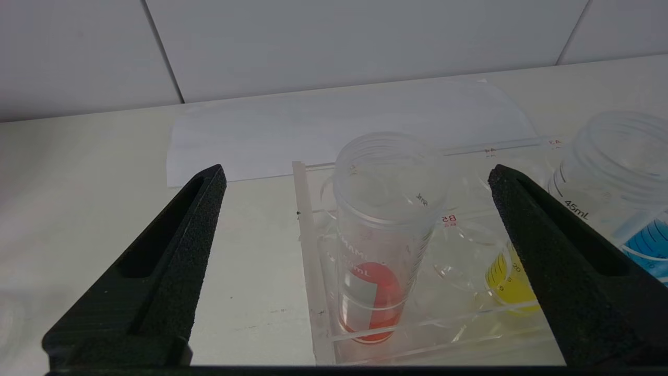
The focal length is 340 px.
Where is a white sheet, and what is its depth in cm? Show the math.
Pixel: (251, 133)
Edges: (169, 147), (516, 107)
Span in the image = sqrt((516 - 169)^2 + (147 - 107)^2) = 349 px
Real span ≈ 31.4 cm
Depth = focal length * real span / span in the image = 340 * 31.4 / 349 = 30.6 cm
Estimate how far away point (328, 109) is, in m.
0.31
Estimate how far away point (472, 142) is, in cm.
28.3
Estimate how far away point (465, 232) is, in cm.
22.4
